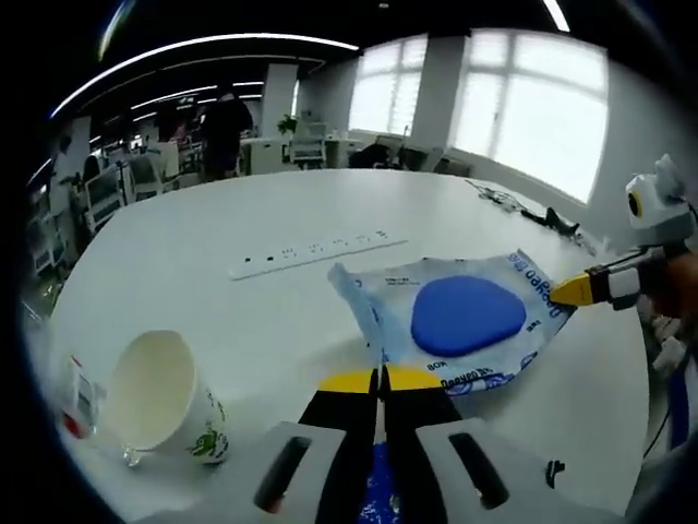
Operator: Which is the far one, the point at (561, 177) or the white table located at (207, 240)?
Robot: point at (561, 177)
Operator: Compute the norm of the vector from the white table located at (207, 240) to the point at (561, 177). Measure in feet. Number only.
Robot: 8.1
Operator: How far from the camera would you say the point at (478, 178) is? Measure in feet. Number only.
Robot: 7.2
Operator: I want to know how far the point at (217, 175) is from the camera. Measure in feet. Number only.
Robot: 5.7
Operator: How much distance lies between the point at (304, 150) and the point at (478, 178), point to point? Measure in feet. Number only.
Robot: 7.1
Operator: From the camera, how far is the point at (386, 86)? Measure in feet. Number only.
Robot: 9.4
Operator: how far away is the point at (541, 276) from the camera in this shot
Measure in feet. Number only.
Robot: 0.6
